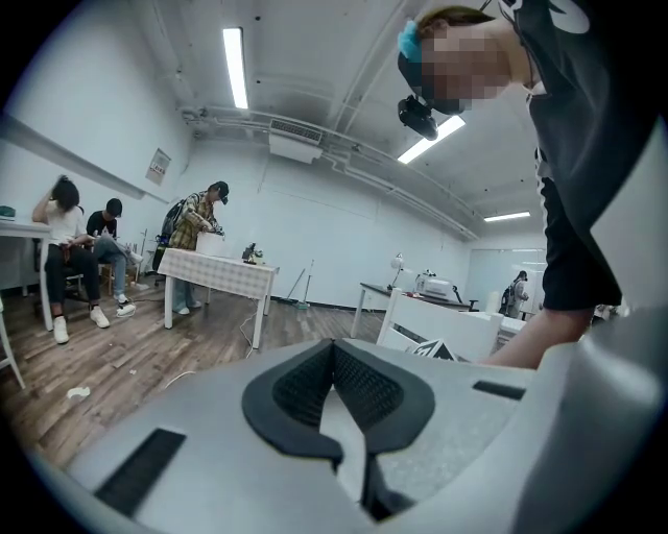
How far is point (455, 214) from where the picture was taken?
410.5cm

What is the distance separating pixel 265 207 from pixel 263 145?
1373 mm

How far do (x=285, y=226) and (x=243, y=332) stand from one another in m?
2.086

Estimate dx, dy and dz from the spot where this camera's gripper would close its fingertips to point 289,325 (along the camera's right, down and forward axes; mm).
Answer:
(-573, 784, 1892)

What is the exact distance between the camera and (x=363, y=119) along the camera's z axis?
89.77 inches

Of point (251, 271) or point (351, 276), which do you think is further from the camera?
point (351, 276)

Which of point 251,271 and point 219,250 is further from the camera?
point 219,250

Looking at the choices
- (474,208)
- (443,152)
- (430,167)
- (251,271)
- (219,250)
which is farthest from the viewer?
(474,208)

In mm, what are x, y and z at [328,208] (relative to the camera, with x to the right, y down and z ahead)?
(-74, -1175, 3214)

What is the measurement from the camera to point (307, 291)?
317.4 centimetres

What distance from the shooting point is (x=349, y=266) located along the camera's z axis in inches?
133.38

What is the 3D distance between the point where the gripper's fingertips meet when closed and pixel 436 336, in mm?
388

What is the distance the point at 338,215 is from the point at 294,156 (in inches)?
58.62

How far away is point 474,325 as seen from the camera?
26.8 centimetres

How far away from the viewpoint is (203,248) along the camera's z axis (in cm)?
130.3

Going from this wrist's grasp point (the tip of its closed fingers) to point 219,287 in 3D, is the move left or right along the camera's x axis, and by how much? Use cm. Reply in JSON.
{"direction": "left", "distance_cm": 95.1}

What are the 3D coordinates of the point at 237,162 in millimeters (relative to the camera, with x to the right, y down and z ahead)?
(-1914, -2070, 2602)

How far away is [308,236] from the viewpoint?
3.127 meters

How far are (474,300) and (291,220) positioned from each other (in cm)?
504.2

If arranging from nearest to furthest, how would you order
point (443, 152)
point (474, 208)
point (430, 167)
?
point (443, 152)
point (430, 167)
point (474, 208)

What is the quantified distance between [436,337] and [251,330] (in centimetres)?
183.8

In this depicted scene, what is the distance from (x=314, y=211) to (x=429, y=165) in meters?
2.985

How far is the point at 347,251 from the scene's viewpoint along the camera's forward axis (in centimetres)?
336.5

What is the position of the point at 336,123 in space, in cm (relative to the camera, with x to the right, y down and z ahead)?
(8.5, -243.6, 220.4)

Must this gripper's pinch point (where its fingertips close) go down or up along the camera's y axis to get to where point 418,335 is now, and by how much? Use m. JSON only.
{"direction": "down", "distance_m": 0.158}

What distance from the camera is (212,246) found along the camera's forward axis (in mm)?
1339

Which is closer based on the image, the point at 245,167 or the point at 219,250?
the point at 219,250
